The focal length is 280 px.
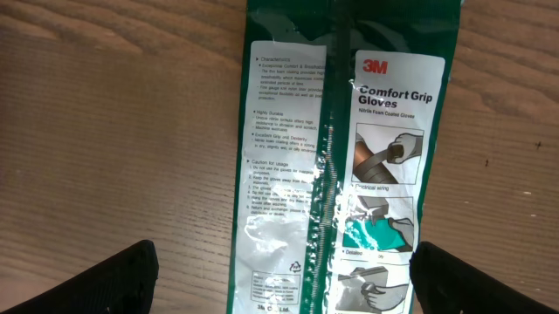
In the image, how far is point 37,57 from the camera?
19.7 cm

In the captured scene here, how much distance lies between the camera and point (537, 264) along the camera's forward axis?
210mm

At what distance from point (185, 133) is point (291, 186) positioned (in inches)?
3.30

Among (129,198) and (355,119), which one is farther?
(129,198)

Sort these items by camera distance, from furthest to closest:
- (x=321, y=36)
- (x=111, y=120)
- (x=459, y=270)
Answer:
(x=111, y=120)
(x=321, y=36)
(x=459, y=270)

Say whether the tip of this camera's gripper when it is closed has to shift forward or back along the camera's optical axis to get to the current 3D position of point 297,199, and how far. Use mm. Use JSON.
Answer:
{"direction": "forward", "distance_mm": 98}

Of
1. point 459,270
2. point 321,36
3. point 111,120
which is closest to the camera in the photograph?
point 459,270

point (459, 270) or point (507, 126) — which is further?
point (507, 126)

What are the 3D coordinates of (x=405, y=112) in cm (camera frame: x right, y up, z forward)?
(8.2, 2.9, 18.6)

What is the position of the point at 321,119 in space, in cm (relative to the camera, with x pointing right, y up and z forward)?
(2.6, 2.4, 18.3)

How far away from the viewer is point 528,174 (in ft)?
0.665

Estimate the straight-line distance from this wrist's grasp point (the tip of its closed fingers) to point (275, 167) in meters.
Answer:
0.100

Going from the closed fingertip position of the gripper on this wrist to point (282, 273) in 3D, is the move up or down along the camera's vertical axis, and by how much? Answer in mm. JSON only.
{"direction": "down", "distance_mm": 48}

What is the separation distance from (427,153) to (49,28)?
276mm

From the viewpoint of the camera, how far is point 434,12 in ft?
0.591

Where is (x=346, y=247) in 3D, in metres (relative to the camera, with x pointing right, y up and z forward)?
(0.044, -0.062, 0.194)

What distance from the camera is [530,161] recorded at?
202mm

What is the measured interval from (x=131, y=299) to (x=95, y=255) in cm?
16.6

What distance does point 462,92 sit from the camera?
0.646 feet

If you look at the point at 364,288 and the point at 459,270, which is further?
the point at 364,288

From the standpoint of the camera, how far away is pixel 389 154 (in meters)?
0.188

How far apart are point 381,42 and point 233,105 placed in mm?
106

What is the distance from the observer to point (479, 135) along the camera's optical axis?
7.88 inches

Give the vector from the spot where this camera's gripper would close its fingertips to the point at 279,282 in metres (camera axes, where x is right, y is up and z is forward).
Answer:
(0.000, -0.055, 0.105)

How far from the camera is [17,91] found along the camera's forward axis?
0.656 feet

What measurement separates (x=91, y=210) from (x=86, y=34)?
0.415ft

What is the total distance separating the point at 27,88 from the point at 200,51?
12.7cm
